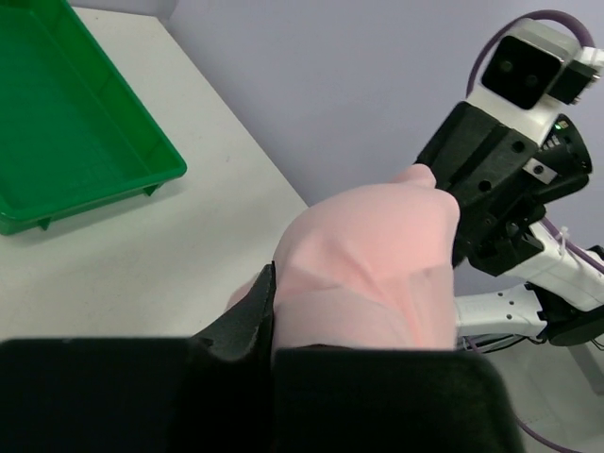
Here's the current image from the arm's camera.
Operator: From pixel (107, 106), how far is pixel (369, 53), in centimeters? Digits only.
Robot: 46.9
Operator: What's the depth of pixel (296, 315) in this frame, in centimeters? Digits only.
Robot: 9.3
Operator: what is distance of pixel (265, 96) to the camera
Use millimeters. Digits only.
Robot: 815
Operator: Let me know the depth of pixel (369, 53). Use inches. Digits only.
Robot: 27.3
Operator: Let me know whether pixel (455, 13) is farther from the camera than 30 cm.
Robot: Yes.
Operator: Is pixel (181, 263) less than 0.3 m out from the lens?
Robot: No.
